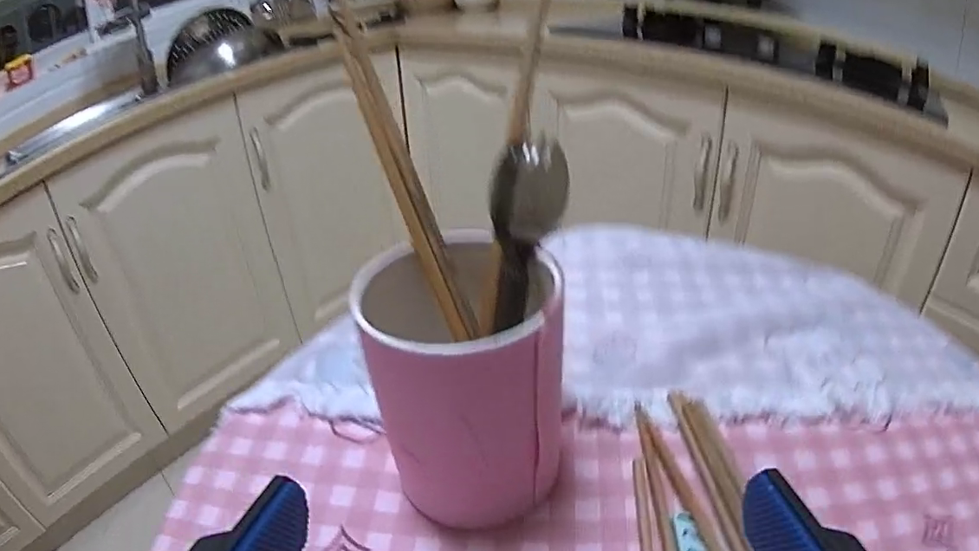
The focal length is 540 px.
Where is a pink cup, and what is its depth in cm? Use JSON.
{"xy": [472, 415], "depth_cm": 18.7}
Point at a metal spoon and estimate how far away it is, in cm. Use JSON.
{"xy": [529, 188], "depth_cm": 21.3}
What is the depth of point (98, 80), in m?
0.989
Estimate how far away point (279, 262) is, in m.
1.150
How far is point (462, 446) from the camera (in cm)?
19.7
